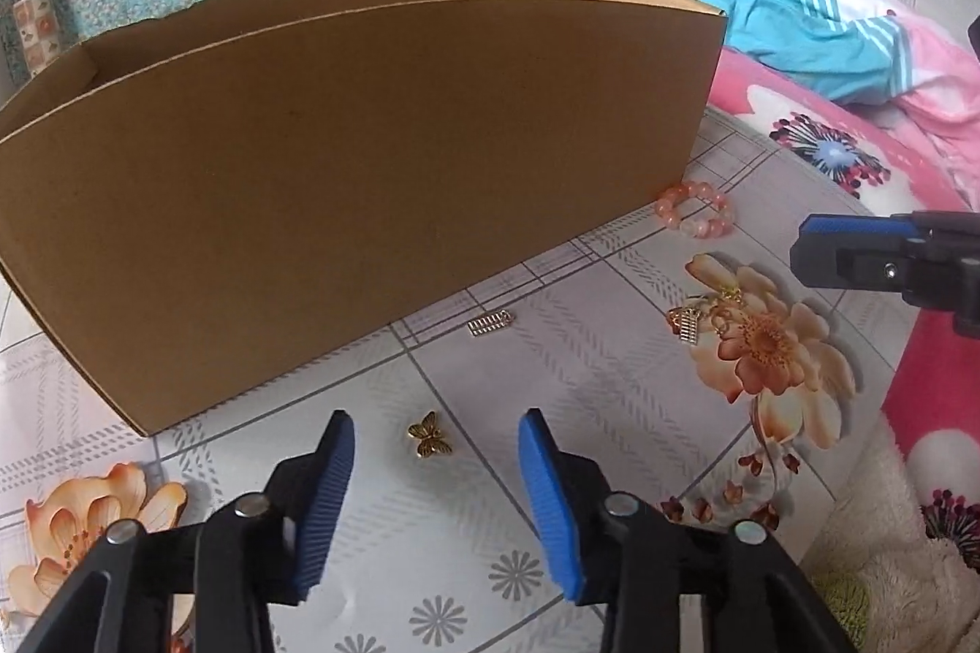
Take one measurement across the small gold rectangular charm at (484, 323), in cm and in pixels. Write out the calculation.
True size ≈ 1.9 cm
Edge pixels: (467, 329), (513, 314)
Apparent size = √((513 - 467)² + (329 - 314)²) = 48 px
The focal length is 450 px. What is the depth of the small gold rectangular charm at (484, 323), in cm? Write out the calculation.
Distance from the camera = focal length · true size / apparent size = 450 · 1.9 / 48 = 17.8 cm
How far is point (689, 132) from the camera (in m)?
0.199
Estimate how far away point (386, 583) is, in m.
0.107
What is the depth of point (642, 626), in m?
0.047
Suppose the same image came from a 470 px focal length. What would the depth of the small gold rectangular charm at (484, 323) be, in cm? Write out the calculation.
Distance from the camera = focal length · true size / apparent size = 470 · 1.9 / 48 = 18.6 cm
